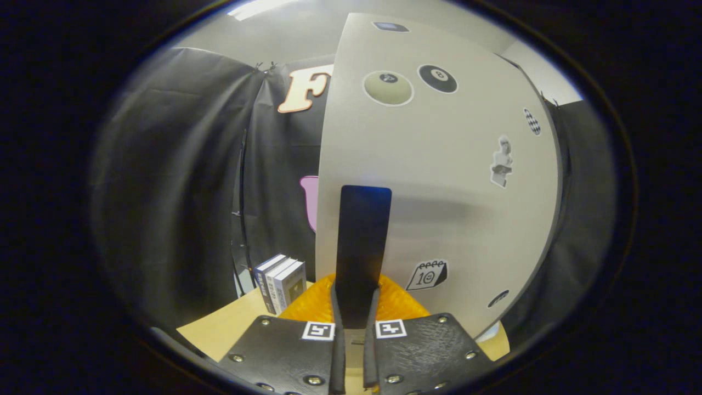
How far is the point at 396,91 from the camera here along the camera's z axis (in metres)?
0.14

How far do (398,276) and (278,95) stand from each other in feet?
2.96

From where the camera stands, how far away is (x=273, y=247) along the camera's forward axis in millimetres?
781

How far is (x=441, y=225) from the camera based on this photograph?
0.17m

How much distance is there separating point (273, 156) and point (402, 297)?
76.2cm

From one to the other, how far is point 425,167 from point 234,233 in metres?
0.97

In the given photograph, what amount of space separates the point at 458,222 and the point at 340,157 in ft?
0.47

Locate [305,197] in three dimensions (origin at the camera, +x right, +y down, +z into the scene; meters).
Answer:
(-0.200, -0.035, 0.718)

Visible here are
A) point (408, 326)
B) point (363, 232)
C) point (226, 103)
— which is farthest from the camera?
point (226, 103)

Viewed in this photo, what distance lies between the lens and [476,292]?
0.614 feet

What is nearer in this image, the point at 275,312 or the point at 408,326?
the point at 408,326

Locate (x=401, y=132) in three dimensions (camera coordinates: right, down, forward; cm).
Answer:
(4.3, -7.7, 15.0)

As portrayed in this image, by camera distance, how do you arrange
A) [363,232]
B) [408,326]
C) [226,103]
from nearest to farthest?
1. [408,326]
2. [363,232]
3. [226,103]

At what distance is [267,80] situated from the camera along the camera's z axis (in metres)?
0.61

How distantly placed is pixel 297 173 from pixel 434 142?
63.8 cm

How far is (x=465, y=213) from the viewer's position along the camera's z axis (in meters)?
0.17

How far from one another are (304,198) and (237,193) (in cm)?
36.7

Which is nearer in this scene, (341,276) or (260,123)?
(341,276)

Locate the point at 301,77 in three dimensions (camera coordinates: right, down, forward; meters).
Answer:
(-0.242, -0.664, 0.592)

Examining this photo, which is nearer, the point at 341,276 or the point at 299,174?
the point at 341,276

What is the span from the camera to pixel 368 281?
13.1cm

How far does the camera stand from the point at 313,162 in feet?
2.25

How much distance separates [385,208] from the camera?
5.11 inches
